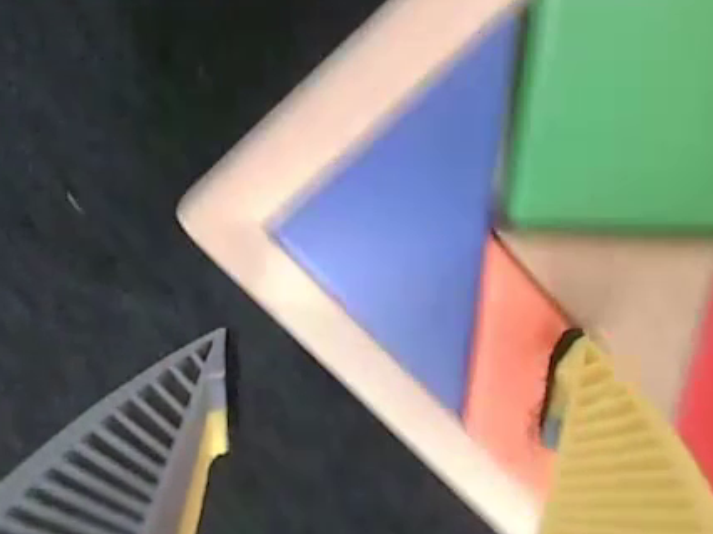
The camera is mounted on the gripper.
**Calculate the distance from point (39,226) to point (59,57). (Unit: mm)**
30 millimetres.

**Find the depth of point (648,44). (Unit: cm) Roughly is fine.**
11 centimetres.

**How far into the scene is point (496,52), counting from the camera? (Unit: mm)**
110 millimetres.

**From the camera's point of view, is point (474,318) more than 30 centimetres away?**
No.

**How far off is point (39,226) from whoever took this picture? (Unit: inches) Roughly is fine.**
5 inches.

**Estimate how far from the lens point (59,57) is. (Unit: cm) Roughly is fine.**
11 centimetres.

